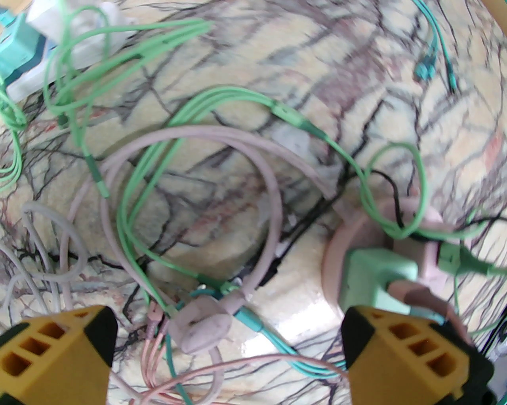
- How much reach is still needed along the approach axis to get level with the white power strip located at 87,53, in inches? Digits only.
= 5.6
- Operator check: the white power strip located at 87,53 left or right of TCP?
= left
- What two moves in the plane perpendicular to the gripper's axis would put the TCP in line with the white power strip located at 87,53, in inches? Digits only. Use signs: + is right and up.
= (-4.1, 4.3)
